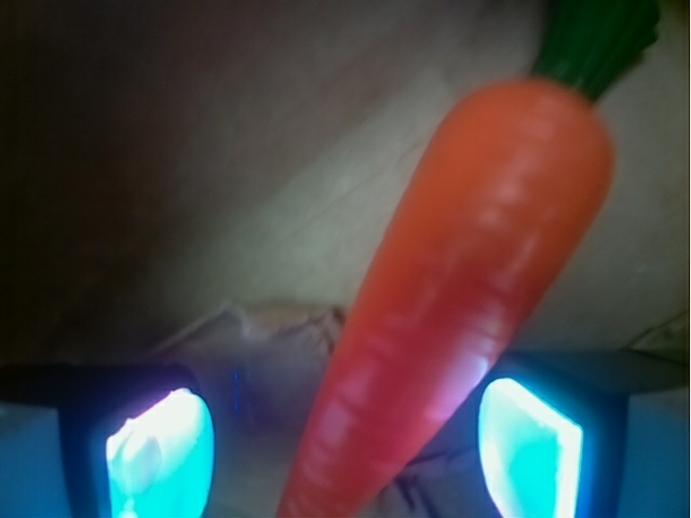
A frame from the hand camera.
1. Depth reading at point (685, 236)? Report lengths in m. Answer in JSON.
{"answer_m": 0.064}
2. Please estimate how far point (333, 118) lies from point (685, 236). Report lengths in m. Answer in JSON.
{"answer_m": 0.075}
3. Give me the range from the camera to point (378, 167). Report lengths in m. Answer in JSON.
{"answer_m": 0.075}
